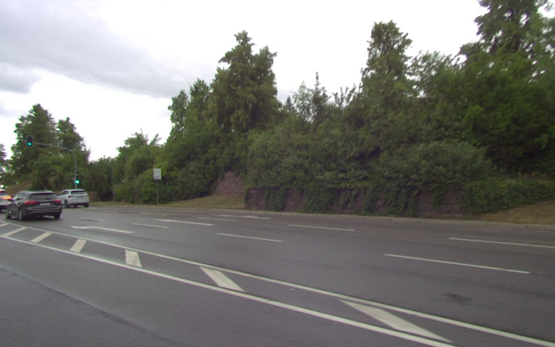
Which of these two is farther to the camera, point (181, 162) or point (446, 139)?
point (181, 162)

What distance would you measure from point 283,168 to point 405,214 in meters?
7.40

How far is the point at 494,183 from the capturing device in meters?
14.4

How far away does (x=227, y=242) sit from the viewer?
11.4 m

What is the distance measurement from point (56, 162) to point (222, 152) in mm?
40534

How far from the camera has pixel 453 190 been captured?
14597 mm

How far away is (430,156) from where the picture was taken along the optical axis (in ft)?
51.0

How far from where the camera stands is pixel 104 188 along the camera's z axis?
62353mm

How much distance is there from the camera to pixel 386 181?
54.7 ft

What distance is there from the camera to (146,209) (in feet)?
101

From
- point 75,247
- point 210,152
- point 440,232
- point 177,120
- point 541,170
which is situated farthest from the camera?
point 177,120

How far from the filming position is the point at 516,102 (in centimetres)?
1512

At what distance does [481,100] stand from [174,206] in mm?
22539

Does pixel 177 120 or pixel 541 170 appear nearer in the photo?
pixel 541 170

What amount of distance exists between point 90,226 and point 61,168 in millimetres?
41227

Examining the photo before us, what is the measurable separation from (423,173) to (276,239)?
678 centimetres

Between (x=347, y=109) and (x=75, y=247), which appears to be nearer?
(x=75, y=247)

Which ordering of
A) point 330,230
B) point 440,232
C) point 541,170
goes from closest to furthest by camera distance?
point 440,232 → point 330,230 → point 541,170

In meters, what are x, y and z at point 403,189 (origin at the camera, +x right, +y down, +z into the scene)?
(5.05, 0.62, 15.89)

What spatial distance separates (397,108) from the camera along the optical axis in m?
19.4

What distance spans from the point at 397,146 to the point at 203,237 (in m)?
9.29

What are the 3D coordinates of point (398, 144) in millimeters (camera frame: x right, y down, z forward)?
(5168, -1225, 17020)

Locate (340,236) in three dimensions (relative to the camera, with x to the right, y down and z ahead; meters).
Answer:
(1.98, 1.91, 12.46)
